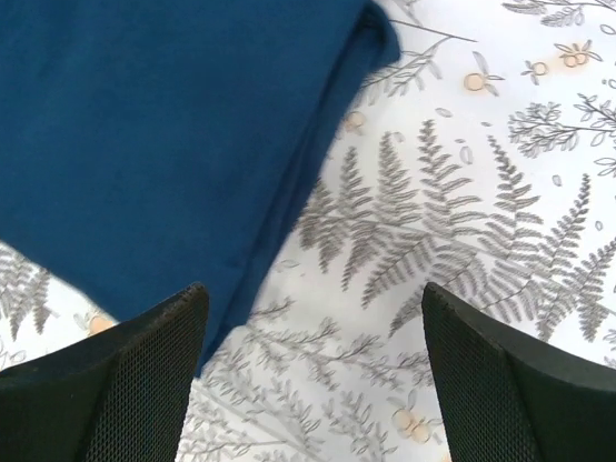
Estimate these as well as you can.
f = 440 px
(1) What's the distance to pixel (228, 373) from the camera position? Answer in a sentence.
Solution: Looking through the camera, pixel (228, 373) is about 22.5 centimetres away.
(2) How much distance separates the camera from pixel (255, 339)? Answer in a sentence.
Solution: The camera sees pixel (255, 339) at a depth of 22.1 centimetres.
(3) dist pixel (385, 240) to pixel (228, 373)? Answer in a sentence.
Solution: The 3D distance between pixel (385, 240) and pixel (228, 373) comes to 10.6 centimetres.
